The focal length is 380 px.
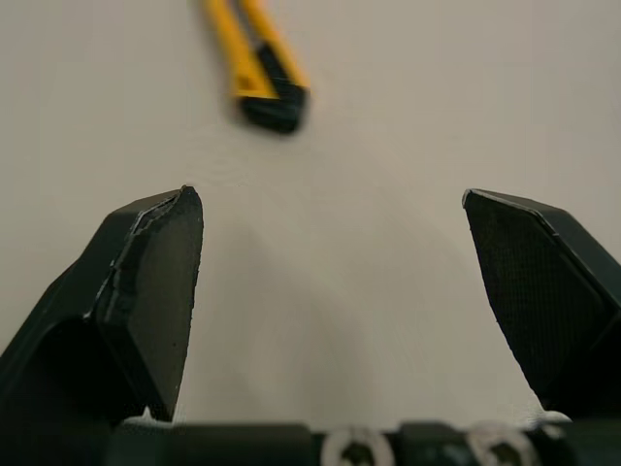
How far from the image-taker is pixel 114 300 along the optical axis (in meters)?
0.06

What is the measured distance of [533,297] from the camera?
6.9cm

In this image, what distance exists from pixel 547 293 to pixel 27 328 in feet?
0.27

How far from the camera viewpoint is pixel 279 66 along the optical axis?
0.642ft

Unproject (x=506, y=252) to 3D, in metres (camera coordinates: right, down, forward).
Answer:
(0.040, 0.004, 0.078)

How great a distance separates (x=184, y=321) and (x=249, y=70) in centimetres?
15.2

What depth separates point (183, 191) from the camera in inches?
3.39

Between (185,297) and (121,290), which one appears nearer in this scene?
(121,290)

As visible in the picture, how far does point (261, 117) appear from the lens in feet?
0.61

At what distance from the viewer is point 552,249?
6.4cm

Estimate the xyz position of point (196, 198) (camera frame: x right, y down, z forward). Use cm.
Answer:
(-2.8, -0.9, 9.5)

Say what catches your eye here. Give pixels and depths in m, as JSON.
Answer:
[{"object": "knife", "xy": [256, 62], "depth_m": 0.197}]

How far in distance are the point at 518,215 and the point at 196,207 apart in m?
0.07

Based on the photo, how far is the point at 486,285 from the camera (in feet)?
0.29

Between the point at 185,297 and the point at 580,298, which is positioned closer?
the point at 580,298

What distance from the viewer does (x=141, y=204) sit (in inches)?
3.01
